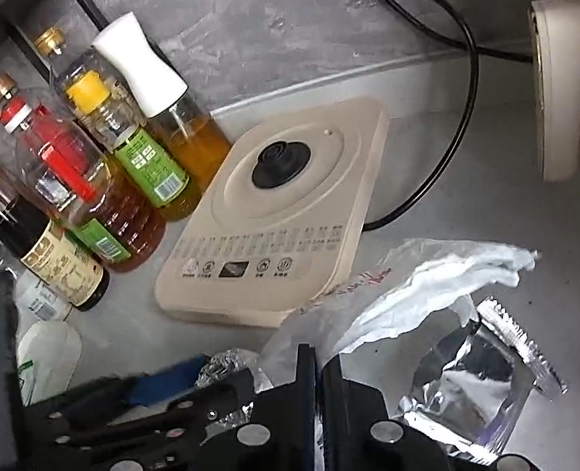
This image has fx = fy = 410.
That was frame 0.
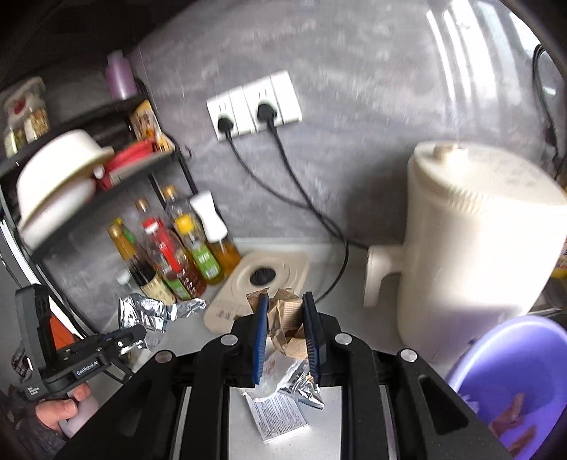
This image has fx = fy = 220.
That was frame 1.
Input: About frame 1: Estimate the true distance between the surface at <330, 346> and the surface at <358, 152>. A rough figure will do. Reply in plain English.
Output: Close to 33 cm.
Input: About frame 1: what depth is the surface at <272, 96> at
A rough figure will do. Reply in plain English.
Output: 30 cm.
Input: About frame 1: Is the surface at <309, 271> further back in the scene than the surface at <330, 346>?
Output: yes
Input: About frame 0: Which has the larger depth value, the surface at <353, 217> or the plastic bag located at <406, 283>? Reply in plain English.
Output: It would be the surface at <353, 217>.
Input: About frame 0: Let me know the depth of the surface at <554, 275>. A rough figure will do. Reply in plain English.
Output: Depth: 20 cm.
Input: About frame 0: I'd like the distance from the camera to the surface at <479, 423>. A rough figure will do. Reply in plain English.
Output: Looks like 14 cm.
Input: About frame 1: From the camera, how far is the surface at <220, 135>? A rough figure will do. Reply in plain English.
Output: It's roughly 38 cm from the lens.
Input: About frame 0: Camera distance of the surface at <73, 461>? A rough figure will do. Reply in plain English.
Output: Approximately 13 cm.
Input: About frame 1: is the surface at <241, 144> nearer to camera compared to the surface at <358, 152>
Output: no
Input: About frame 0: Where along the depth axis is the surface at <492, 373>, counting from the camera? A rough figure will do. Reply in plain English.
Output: Its depth is about 15 cm.
